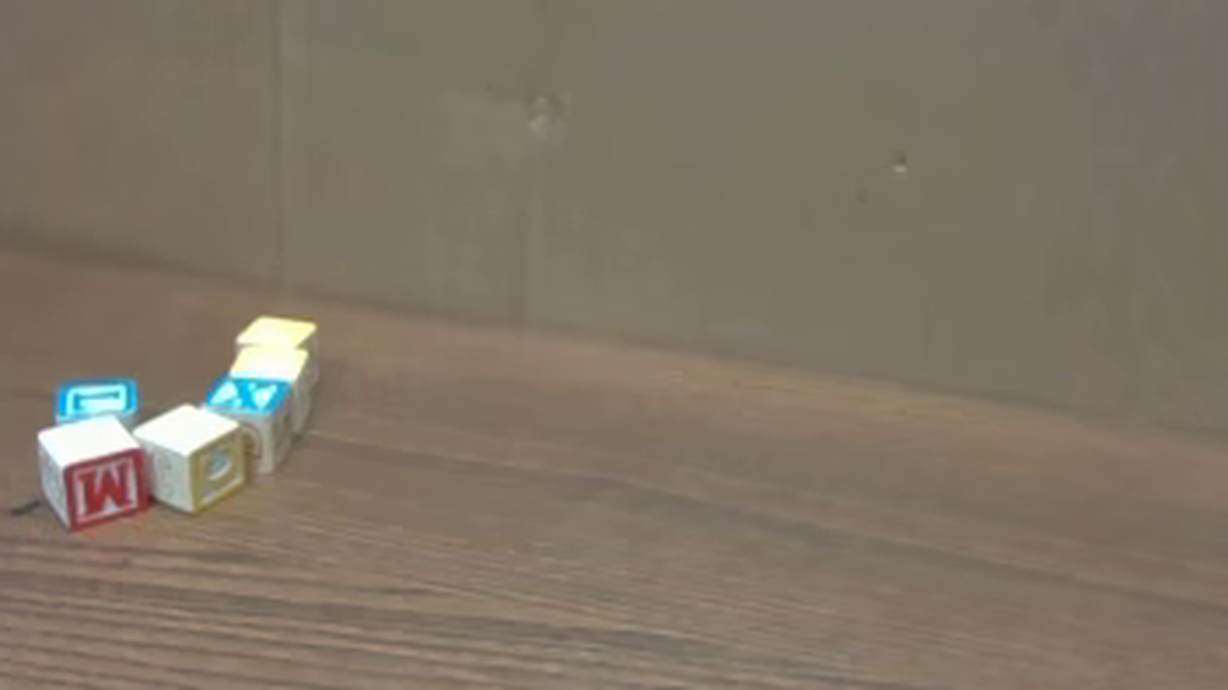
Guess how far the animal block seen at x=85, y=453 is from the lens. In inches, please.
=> 16.9 inches
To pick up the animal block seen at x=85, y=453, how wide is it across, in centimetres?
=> 3.8 centimetres
